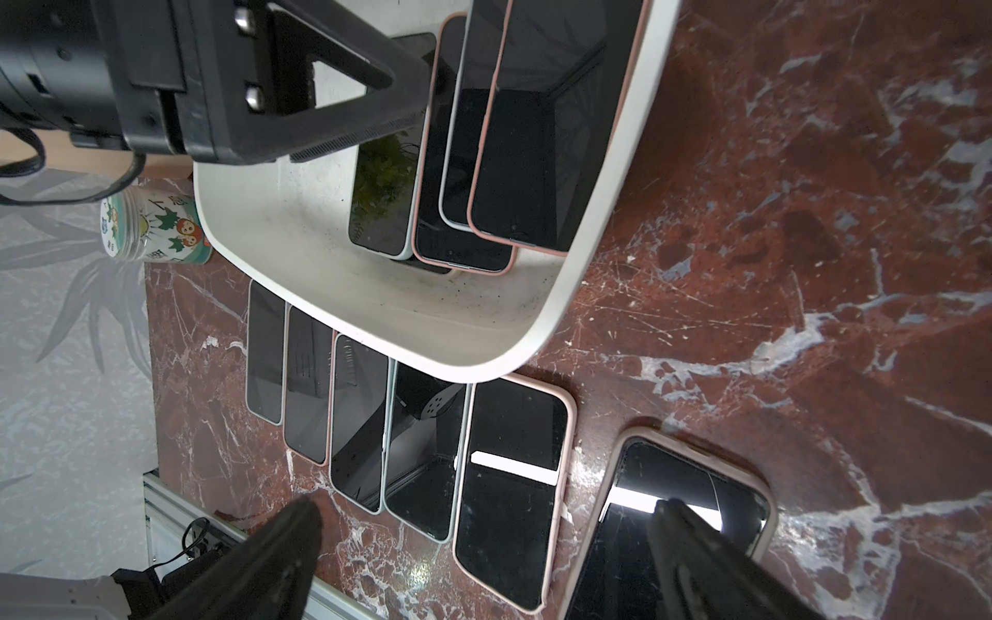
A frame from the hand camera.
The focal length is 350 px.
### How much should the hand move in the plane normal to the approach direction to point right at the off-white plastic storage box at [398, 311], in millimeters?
left by 64 mm, then down by 24 mm

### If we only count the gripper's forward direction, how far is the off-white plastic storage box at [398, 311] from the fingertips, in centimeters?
roughly 16.2 cm

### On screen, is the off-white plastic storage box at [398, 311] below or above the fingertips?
above

